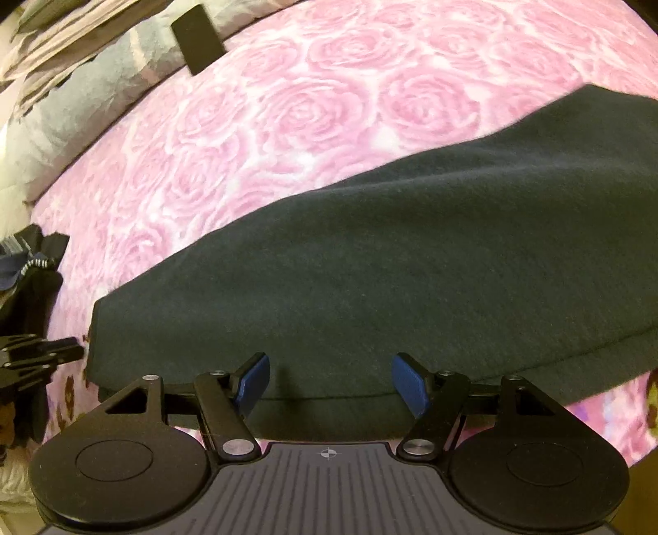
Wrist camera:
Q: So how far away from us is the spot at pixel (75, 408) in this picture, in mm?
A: 293 mm
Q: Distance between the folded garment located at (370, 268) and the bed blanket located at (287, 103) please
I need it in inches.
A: 9 in
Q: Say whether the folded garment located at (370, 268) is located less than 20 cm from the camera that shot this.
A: yep
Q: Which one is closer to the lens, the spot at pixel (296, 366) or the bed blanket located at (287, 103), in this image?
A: the spot at pixel (296, 366)
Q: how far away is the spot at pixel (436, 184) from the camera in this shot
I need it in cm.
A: 16 cm
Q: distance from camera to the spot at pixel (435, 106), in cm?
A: 23 cm
